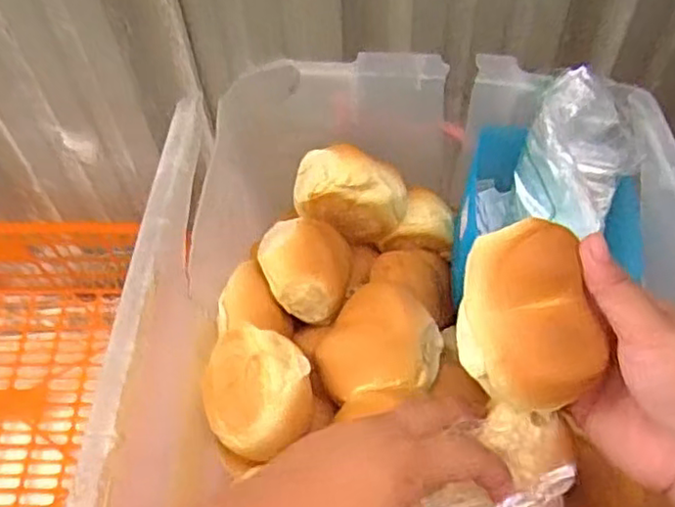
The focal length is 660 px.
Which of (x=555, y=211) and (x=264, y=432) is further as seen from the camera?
(x=555, y=211)

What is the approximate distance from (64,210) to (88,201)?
0.130 feet

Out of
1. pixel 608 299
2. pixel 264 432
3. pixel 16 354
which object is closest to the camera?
pixel 608 299

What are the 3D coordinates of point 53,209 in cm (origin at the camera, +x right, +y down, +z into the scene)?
(-35.6, -5.5, 82.4)

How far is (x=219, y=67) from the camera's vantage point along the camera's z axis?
634 mm

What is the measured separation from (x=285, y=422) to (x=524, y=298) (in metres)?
0.174

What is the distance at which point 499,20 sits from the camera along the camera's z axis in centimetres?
61.1

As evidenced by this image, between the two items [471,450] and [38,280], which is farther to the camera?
[38,280]

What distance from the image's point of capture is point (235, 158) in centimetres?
50.4

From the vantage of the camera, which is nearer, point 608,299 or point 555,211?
point 608,299

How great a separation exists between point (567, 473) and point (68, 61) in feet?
1.860

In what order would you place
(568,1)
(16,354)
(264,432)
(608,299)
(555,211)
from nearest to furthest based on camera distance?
(608,299) → (264,432) → (555,211) → (568,1) → (16,354)

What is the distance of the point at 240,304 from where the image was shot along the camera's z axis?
459 millimetres

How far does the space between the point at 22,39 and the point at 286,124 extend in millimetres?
273

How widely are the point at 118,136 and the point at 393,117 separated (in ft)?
1.116

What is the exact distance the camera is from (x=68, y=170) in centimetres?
74.5

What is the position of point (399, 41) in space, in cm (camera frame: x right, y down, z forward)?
(5.9, -20.0, 62.1)

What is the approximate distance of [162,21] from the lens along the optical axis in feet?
2.039

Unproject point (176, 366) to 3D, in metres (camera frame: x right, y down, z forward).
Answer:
(-0.101, 0.071, 0.415)

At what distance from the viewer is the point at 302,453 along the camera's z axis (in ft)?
0.880

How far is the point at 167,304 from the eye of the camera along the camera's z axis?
41.2cm

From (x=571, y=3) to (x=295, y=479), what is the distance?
52.8cm

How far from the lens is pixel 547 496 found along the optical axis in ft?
0.808
